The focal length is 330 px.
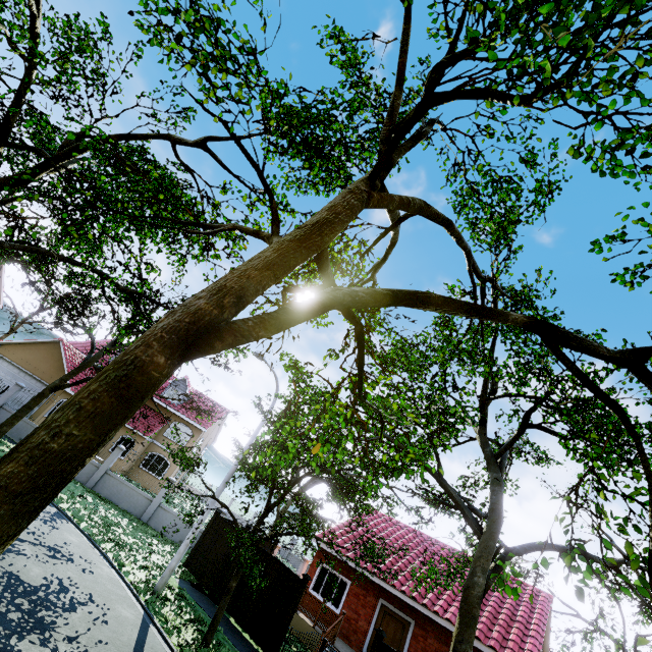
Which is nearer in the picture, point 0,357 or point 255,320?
point 255,320

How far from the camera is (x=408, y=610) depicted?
14688 mm

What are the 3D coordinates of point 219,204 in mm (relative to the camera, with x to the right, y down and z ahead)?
(-3373, -3857, 10328)

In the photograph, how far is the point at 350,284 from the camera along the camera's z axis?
31.2ft

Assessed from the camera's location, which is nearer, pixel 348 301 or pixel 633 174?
pixel 348 301

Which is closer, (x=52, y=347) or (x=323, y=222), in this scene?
(x=323, y=222)

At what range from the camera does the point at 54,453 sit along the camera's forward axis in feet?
7.99

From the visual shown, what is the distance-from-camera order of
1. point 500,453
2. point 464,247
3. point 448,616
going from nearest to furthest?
point 464,247, point 500,453, point 448,616

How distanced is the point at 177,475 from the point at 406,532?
72.7ft

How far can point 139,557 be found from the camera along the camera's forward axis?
12938mm

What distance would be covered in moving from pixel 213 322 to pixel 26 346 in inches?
1203

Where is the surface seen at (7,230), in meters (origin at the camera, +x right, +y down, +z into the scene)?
(-6.39, -1.91, 6.55)

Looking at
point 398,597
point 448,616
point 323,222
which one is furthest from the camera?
point 398,597

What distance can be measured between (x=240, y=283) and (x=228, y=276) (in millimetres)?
165

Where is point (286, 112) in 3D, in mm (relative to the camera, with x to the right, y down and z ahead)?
(-982, -5345, 8164)

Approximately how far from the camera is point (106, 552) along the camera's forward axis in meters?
12.2

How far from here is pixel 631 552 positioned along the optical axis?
12.2 ft

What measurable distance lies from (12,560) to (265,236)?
1057 cm

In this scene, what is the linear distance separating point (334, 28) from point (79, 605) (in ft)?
50.5

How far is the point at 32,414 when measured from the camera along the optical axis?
2298cm

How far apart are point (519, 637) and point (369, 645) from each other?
6.23 meters

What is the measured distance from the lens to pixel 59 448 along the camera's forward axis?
8.05 feet

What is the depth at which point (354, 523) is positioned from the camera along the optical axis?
20.5m
